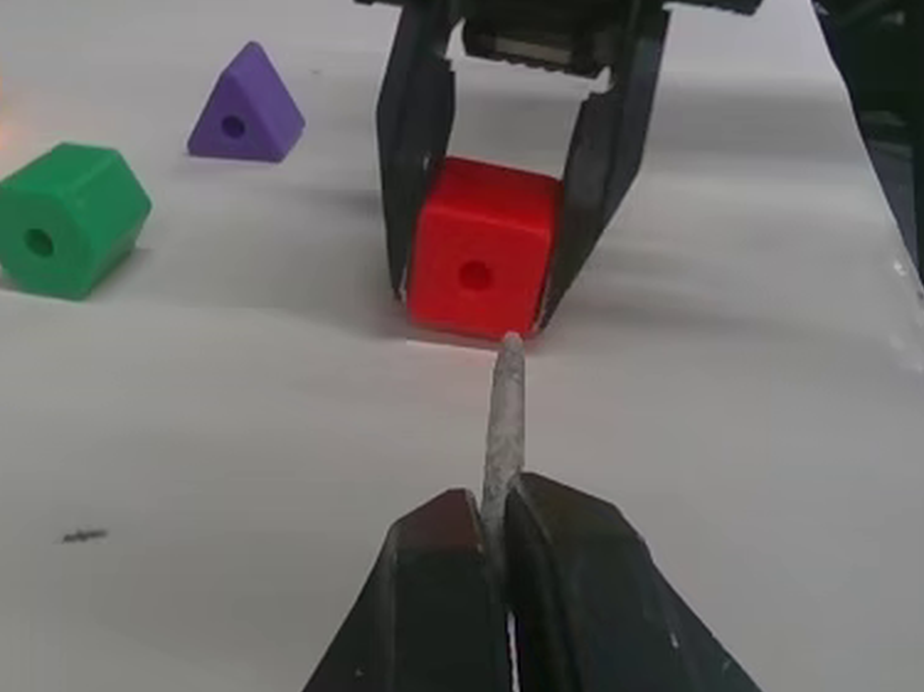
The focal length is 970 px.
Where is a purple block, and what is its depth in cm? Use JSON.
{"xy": [245, 104], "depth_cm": 29.5}
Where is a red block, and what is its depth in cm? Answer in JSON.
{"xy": [479, 254], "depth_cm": 21.3}
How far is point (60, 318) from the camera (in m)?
0.232
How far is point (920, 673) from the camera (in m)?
0.154
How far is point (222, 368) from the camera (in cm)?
21.7
